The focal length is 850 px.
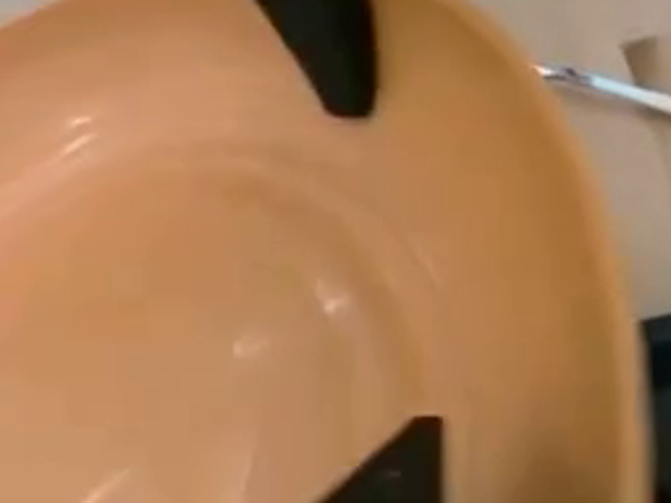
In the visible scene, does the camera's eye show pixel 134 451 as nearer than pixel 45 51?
Yes

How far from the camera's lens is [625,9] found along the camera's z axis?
1.201 feet

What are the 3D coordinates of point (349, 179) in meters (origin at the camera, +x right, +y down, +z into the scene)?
(0.003, -0.013, 0.157)

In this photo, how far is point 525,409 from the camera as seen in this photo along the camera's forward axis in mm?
109

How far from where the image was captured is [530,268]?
0.374ft

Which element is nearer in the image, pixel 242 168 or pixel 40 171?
pixel 242 168

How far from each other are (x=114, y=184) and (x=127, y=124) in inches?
0.56

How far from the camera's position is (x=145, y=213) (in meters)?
0.184

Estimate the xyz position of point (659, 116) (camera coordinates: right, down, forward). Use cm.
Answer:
(13.3, -5.6, 34.0)

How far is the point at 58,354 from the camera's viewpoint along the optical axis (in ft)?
0.579

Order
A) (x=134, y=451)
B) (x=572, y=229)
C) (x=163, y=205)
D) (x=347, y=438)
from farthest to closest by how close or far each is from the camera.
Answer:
1. (x=163, y=205)
2. (x=134, y=451)
3. (x=347, y=438)
4. (x=572, y=229)

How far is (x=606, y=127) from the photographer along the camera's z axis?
0.341 m

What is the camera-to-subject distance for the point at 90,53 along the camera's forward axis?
196 millimetres

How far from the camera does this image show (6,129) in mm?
202

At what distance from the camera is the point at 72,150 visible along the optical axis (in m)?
0.199

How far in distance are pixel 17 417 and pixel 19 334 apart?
0.060ft

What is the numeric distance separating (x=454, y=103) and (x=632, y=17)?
0.866 ft

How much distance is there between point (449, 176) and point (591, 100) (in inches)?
9.22

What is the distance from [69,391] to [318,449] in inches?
2.27

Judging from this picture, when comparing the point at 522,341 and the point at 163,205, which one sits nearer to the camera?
the point at 522,341

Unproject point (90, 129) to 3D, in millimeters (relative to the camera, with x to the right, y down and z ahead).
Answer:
(-53, -26, 198)

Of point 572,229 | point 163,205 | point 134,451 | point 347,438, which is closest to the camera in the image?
point 572,229

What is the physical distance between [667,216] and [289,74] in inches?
7.96
